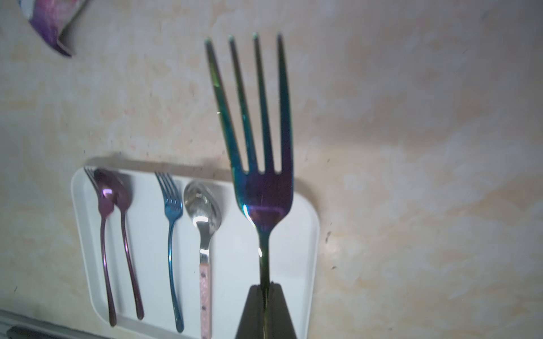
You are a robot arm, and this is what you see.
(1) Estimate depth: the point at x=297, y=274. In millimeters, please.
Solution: 208 mm
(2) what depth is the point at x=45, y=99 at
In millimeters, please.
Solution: 232 mm
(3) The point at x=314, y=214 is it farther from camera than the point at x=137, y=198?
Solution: no
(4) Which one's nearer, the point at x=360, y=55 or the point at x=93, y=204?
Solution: the point at x=360, y=55
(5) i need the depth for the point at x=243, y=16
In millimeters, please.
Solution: 169 mm
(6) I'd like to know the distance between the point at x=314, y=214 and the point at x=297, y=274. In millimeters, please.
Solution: 70 mm
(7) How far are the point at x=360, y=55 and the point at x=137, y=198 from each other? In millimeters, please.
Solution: 274 mm
